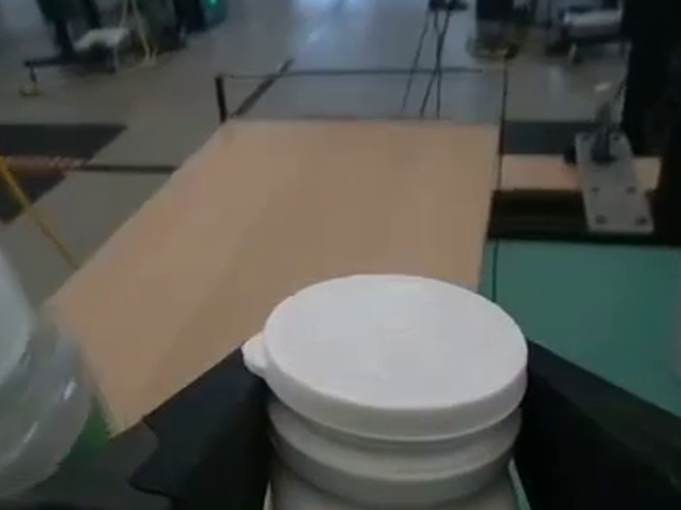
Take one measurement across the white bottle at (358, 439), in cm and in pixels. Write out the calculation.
Actual size ≈ 3.3 cm
Opposite edges: (273, 439), (514, 439)
Size in pixels = 514 - 273 = 241 px
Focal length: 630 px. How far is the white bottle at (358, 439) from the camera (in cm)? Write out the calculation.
Distance from the camera = focal length · actual size / size in pixels = 630 · 3.3 / 241 = 8.6 cm
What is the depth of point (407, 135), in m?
0.406
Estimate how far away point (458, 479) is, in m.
0.081
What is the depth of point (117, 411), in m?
0.226
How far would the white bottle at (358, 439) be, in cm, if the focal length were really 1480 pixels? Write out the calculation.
Distance from the camera = focal length · actual size / size in pixels = 1480 · 3.3 / 241 = 20.3 cm
